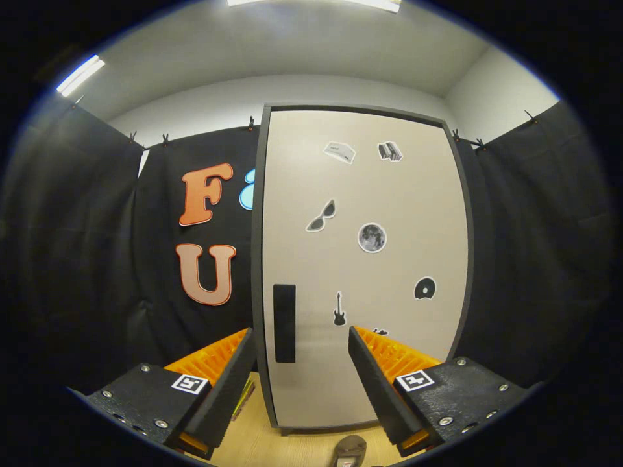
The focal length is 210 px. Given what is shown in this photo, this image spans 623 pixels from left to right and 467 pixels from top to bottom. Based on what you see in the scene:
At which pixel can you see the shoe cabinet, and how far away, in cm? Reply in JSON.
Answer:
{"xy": [363, 259], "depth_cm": 29.0}

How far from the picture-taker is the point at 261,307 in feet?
0.911

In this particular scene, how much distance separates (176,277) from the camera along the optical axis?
30.55 inches

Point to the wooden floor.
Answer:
(272, 447)

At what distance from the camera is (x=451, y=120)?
1380 mm

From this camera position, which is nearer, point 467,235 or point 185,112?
point 467,235

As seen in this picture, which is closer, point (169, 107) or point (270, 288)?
point (270, 288)

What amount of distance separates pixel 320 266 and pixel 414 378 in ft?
0.748

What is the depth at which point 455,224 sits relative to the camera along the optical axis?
0.300 meters

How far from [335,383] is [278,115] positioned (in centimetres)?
54.2

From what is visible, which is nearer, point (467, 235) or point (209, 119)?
point (467, 235)

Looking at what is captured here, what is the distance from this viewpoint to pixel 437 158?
1.036 ft

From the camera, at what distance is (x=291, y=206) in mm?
297

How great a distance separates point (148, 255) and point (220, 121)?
1151mm

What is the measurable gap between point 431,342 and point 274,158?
437 mm

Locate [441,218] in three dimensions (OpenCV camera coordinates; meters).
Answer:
(0.212, -0.029, 0.301)

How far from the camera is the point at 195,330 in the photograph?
2.440 ft

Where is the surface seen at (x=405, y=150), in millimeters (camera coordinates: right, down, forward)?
(162, -164, 316)

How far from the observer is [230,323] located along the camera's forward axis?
0.739 m
